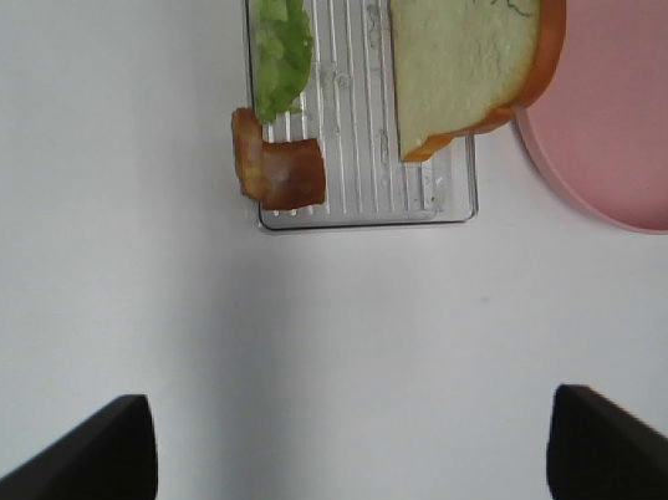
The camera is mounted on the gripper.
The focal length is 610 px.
Right or left: which direction should I push the orange-brown crust at (551, 25) to widen its gap from the photo's centre line? Answer: right
If I slice the image with a vertical cut through the gripper, which piece, left or right, would not contain the slice at (473, 59)? Answer: left
Which half of a mirrored copy of this photo contains the slice at (473, 59), left or right? Answer: left
